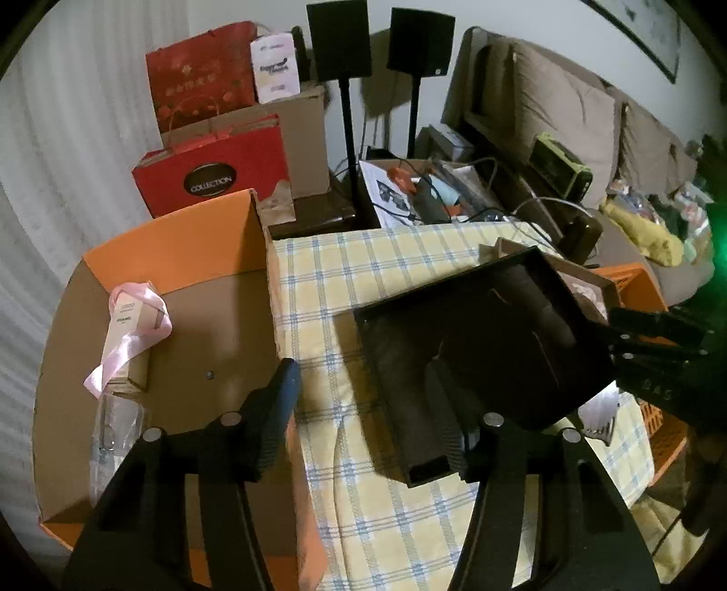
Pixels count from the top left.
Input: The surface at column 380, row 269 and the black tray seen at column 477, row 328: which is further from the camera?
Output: surface at column 380, row 269
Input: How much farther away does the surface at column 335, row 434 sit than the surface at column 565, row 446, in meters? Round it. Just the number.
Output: 0.14
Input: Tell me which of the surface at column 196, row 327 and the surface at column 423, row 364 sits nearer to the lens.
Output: surface at column 423, row 364
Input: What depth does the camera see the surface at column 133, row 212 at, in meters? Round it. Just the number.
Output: 0.34
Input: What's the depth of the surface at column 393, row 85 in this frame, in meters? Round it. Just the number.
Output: 0.79
